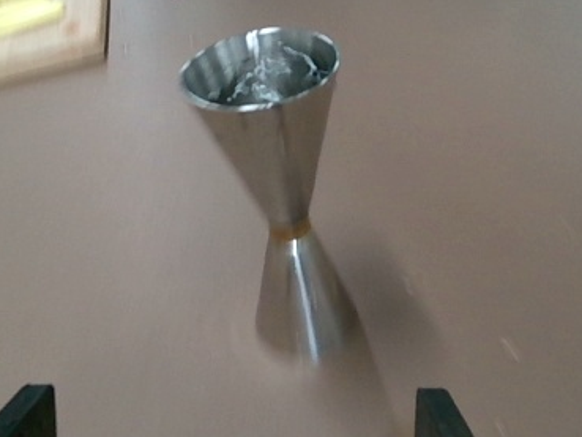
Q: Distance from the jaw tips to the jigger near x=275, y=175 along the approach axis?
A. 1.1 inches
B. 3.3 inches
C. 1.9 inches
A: A.
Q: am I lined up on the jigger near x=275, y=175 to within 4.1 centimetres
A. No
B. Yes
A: A.
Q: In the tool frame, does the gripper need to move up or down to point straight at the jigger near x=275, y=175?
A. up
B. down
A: A.
